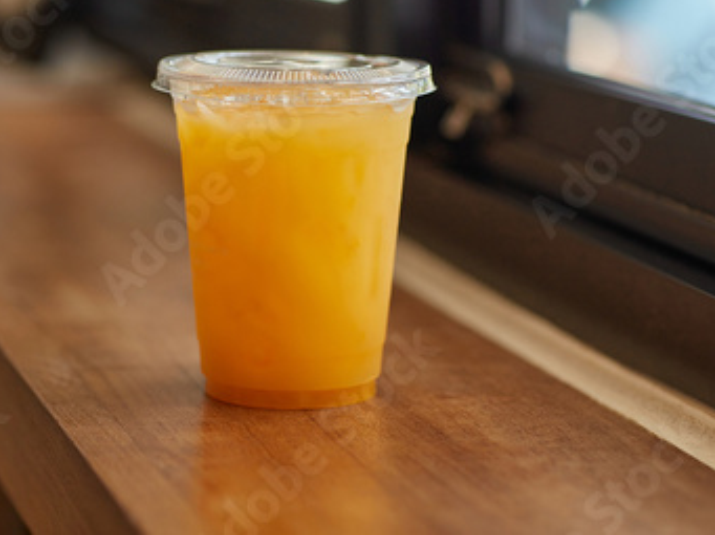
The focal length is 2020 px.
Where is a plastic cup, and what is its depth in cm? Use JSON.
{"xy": [292, 215], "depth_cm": 70.7}
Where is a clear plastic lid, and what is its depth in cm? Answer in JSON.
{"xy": [292, 78], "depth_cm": 70.4}
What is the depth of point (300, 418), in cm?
72.0
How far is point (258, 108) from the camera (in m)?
0.701
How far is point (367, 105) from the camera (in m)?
0.709
